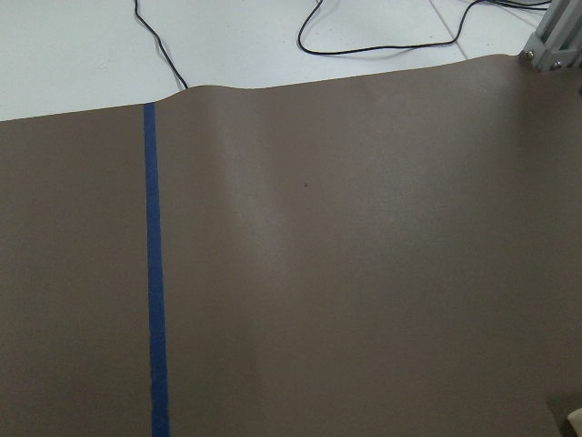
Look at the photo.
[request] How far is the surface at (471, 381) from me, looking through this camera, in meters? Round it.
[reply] 0.26 m
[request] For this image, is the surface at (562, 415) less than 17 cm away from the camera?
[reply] no
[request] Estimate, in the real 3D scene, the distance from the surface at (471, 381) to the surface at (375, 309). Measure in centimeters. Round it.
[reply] 7 cm
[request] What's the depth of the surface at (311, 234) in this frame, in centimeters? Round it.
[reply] 32 cm
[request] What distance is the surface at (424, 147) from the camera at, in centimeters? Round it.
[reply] 36 cm
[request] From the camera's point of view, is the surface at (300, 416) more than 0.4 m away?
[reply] no
